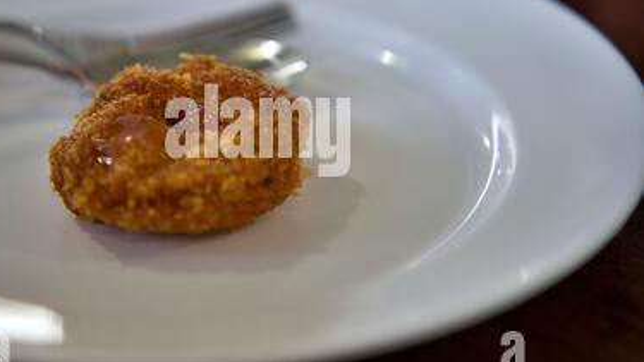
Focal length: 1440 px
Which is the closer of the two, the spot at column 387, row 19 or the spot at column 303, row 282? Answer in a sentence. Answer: Of the spot at column 387, row 19 and the spot at column 303, row 282, nearest the camera position is the spot at column 303, row 282.
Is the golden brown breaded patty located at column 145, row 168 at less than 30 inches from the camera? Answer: Yep.
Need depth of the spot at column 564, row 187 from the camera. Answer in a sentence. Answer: In camera coordinates, the spot at column 564, row 187 has a depth of 14.1 inches.
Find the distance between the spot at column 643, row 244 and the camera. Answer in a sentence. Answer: The spot at column 643, row 244 has a depth from the camera of 14.4 inches.
